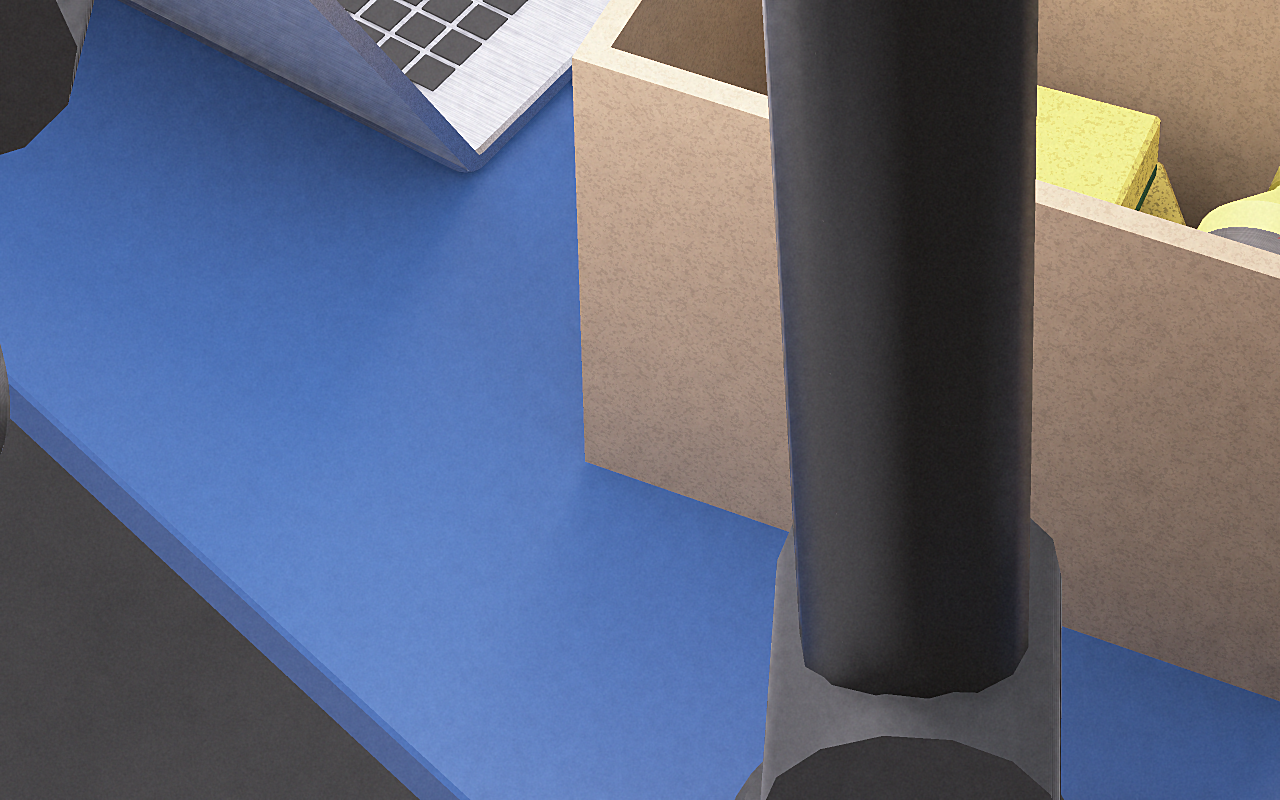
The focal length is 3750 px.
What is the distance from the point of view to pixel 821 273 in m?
1.050

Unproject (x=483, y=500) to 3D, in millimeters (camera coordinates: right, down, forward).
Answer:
(-61, 39, 1464)

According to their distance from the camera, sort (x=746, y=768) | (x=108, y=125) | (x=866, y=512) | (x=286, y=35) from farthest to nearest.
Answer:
(x=108, y=125)
(x=286, y=35)
(x=746, y=768)
(x=866, y=512)

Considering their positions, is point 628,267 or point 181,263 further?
point 181,263

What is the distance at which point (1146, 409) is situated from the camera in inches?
51.69

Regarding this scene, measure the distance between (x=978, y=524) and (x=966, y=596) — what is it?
3.3 centimetres

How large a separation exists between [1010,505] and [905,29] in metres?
0.216

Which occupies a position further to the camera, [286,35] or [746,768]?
[286,35]

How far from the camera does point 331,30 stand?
143.5 cm

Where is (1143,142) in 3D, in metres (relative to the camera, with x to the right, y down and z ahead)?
(0.190, -0.097, 1.417)

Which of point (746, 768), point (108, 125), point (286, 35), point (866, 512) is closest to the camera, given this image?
point (866, 512)

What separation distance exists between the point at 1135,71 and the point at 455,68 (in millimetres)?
307

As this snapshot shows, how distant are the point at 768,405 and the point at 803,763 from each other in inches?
9.52

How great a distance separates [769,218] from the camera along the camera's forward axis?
1.326 metres

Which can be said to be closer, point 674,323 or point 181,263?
point 674,323

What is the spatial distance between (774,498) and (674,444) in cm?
4.4

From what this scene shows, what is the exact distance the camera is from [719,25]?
1426mm

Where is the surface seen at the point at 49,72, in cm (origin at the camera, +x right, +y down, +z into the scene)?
(-15.3, -8.5, 96.8)

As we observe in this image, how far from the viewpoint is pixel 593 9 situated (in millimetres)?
1629

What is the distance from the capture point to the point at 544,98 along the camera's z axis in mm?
1602

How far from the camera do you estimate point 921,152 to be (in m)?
1.000

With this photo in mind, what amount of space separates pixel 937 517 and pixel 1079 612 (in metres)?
0.306

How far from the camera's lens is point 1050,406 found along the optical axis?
133.4 centimetres
